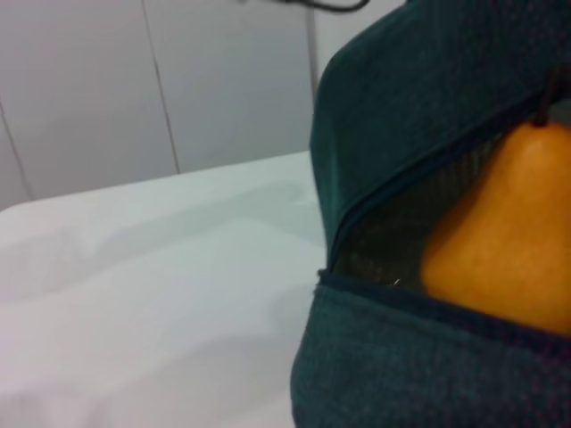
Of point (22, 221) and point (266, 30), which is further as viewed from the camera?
point (266, 30)

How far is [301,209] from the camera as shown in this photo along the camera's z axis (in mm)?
562

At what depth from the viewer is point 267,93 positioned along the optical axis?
1359 millimetres

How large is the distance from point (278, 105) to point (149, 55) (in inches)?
13.09

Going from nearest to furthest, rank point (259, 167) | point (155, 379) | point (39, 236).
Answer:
point (155, 379)
point (39, 236)
point (259, 167)

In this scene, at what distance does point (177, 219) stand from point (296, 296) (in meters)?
0.187

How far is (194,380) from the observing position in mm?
348

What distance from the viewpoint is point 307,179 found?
634mm

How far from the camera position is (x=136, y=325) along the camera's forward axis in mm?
405

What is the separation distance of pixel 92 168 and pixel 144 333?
3.619 ft

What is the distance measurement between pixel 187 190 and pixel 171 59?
2.487 ft

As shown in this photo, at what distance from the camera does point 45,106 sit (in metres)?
1.304

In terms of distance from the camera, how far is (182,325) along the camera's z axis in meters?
0.401

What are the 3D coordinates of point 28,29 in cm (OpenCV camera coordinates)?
(-58.2, -41.1, 120.4)

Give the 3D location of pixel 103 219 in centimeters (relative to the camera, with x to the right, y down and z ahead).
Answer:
(-19.7, 0.4, 56.8)

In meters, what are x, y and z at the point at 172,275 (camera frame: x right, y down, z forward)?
(-0.102, 0.052, 0.463)

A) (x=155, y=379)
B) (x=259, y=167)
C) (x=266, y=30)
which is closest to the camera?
(x=155, y=379)

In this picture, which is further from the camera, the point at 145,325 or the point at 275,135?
the point at 275,135

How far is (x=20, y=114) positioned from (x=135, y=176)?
0.300 metres

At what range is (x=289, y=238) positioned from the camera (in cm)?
51.1

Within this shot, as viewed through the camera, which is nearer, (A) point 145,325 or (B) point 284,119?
(A) point 145,325

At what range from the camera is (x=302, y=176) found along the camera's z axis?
642 millimetres

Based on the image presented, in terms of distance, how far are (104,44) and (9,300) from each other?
0.946 metres
